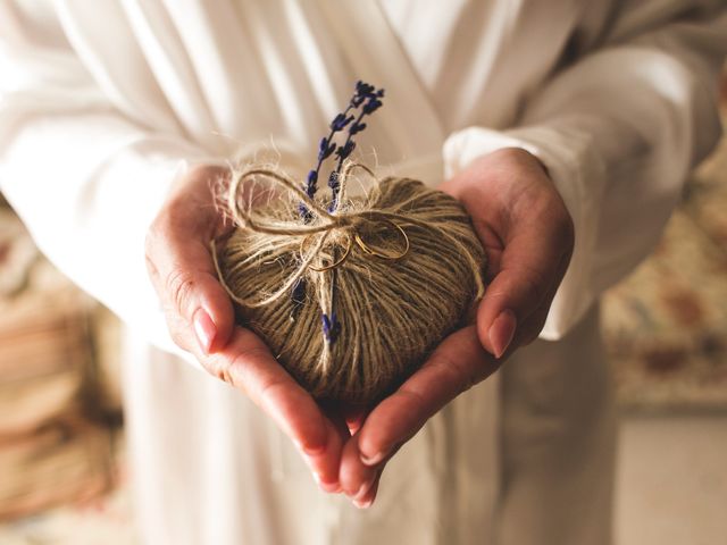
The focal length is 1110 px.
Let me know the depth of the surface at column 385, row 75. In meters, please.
0.562
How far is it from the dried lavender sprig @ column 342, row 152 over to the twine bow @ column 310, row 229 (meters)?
0.038
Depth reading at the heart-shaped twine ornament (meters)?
0.466
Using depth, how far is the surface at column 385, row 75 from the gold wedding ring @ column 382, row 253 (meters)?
0.133
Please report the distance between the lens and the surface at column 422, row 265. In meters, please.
0.477
